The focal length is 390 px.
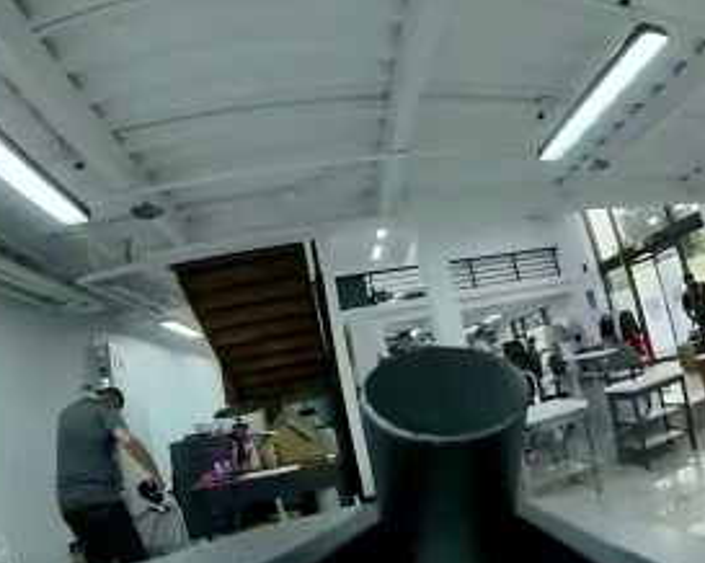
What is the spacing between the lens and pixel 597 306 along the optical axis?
5162 millimetres

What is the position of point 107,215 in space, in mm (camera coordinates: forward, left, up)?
(2981, 1965, 541)

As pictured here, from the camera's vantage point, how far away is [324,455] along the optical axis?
2873 millimetres

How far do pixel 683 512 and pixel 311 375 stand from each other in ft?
13.84

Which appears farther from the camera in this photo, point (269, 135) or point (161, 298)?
point (161, 298)

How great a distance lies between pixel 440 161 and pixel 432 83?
3.097 feet

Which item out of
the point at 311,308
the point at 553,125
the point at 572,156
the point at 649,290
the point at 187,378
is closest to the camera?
the point at 553,125

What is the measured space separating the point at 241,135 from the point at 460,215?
2.05 metres

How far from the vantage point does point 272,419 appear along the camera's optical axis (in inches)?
158.71

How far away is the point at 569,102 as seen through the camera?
2.35 m

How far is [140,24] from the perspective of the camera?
1547mm

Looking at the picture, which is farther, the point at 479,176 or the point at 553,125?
the point at 479,176

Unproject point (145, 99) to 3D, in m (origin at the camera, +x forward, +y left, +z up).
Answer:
(2.001, 1.143, 0.988)

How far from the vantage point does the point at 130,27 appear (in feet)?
5.08

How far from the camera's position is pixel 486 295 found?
562.9 cm

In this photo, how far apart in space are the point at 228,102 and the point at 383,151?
105.8 centimetres

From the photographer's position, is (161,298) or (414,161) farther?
(161,298)

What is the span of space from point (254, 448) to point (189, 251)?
68.49 inches

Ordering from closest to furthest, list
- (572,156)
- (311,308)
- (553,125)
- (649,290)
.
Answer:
(553,125)
(572,156)
(311,308)
(649,290)

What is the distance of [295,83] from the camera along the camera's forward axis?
2093 mm

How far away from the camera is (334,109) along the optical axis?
234.6cm

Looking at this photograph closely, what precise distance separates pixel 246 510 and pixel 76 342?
8.726 feet

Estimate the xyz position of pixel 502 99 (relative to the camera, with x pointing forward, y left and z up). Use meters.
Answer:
(2.323, -0.935, 1.219)
